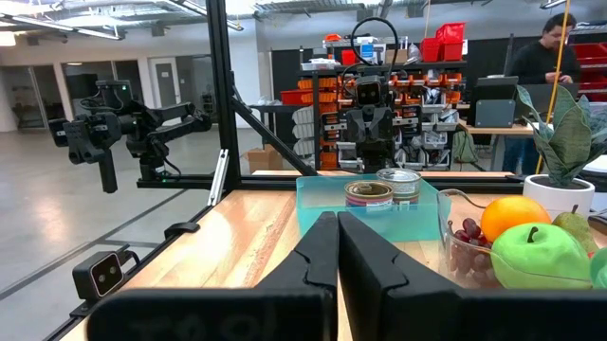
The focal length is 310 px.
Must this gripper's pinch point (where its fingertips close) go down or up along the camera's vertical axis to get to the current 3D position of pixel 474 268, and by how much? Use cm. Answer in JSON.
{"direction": "down", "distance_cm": 8.6}

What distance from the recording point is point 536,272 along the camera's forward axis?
0.916ft

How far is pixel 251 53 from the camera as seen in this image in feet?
15.855

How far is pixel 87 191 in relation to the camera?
3.473 meters

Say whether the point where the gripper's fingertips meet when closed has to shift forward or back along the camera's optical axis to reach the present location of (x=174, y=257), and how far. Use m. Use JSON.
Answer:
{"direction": "forward", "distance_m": 0.374}

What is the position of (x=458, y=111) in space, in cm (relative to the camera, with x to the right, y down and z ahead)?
(109.4, -43.8, 218.8)

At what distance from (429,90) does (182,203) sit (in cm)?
244.5

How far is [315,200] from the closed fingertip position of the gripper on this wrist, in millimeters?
516

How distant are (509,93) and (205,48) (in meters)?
4.464

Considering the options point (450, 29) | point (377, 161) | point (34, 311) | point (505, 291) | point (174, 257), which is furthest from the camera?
point (450, 29)

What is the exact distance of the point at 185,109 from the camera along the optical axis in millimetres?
932

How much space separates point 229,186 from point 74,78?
219.06 inches

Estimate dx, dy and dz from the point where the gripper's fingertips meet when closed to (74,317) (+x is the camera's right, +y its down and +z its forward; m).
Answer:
(-0.284, 0.153, 0.249)

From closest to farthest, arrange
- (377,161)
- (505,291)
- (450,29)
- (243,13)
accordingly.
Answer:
1. (505,291)
2. (377,161)
3. (450,29)
4. (243,13)

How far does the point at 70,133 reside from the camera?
0.625m

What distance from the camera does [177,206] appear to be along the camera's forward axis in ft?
9.754

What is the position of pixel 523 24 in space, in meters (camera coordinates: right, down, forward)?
(3.086, -2.111, 4.315)

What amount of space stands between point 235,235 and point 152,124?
430 mm

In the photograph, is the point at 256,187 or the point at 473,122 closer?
the point at 256,187

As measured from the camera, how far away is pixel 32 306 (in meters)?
1.647

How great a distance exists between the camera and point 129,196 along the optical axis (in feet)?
10.787

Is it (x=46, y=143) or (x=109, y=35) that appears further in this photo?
(x=46, y=143)

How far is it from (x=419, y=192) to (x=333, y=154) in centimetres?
218.0

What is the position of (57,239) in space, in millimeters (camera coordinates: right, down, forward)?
(-1959, 527, 2389)

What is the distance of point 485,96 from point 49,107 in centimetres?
607.0

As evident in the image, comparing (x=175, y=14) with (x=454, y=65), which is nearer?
(x=454, y=65)

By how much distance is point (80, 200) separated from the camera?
127.73 inches
